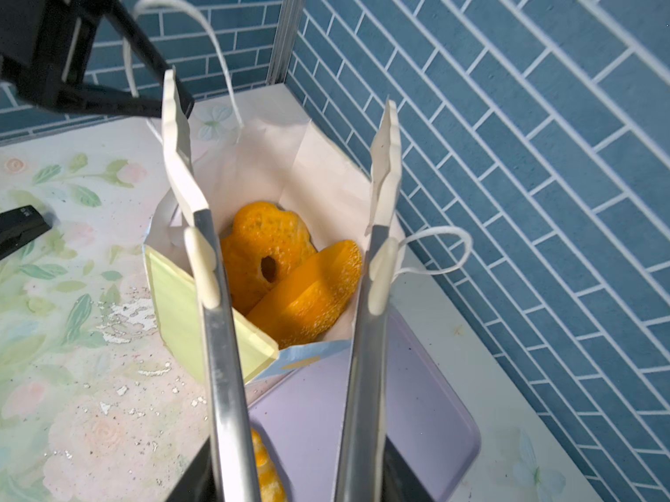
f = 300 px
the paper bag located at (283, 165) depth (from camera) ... 335 millimeters
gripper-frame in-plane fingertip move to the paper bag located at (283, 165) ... Left 6 millimeters, up 41 millimeters
